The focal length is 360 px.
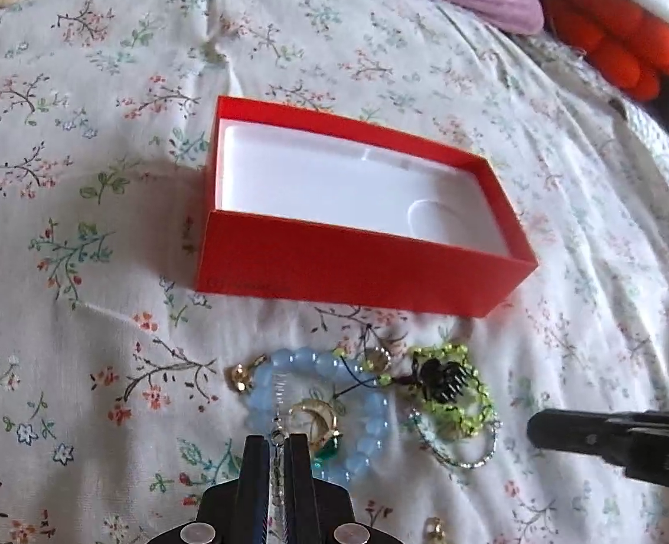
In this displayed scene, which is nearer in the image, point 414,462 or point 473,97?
point 414,462

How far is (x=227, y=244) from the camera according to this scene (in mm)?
184

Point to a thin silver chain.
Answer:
[278,463]

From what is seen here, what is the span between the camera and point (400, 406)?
0.215 m

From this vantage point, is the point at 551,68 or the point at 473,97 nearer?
the point at 473,97

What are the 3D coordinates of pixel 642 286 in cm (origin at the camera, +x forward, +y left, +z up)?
(37.4, -32.9, -0.3)

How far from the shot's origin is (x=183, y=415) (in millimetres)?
169

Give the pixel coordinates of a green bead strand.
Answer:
[458,397]

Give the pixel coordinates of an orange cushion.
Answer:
(613, 48)

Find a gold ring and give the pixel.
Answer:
(310, 419)

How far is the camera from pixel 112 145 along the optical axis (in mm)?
237

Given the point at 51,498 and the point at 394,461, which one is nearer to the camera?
the point at 51,498

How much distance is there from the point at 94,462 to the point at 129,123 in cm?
21.2

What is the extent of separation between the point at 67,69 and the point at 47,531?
0.320 metres

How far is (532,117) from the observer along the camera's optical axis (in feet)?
1.578

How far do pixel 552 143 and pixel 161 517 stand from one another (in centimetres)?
52.9

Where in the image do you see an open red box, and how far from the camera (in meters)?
[358, 267], 0.210 meters

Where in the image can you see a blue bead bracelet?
(364, 404)

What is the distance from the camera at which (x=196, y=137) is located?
0.877ft

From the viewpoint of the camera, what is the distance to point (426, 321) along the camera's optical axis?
252mm

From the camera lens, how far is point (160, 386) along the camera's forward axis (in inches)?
6.73

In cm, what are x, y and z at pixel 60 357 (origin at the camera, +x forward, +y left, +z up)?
(16.0, 12.0, -3.5)

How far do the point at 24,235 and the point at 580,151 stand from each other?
1.936ft
